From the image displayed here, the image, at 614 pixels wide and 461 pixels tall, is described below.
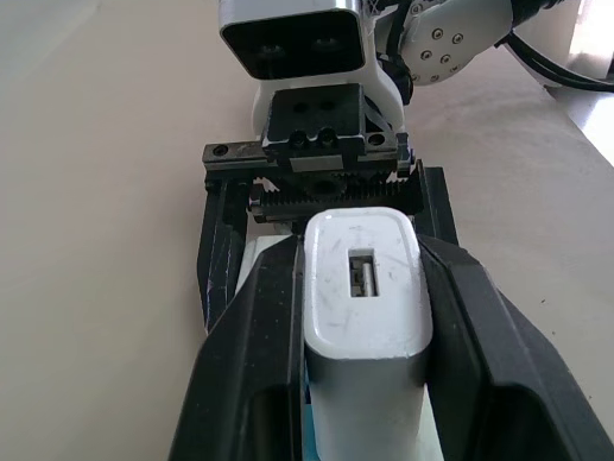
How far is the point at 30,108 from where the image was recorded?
323 mm

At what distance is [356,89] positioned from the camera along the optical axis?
16.6 cm

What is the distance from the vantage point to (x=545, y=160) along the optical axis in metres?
0.24

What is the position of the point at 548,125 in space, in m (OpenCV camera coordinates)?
(0.137, -0.060, 0.262)

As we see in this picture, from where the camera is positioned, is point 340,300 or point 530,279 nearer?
point 340,300

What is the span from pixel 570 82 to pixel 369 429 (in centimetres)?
27.5

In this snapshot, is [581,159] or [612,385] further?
[581,159]

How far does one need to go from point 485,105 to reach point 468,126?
29 millimetres

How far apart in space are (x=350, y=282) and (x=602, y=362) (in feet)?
0.39

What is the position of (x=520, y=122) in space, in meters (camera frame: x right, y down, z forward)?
(0.123, -0.062, 0.267)

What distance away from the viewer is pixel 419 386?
0.266 feet

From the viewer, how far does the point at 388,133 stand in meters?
0.17

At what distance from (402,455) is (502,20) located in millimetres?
214

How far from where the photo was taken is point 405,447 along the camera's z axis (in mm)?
94

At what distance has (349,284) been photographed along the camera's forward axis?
8.5 centimetres

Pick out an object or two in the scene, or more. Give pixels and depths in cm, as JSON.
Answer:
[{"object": "white charger", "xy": [365, 334], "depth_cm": 7.6}]

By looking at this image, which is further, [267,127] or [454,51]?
[454,51]

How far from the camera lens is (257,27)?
12.9cm
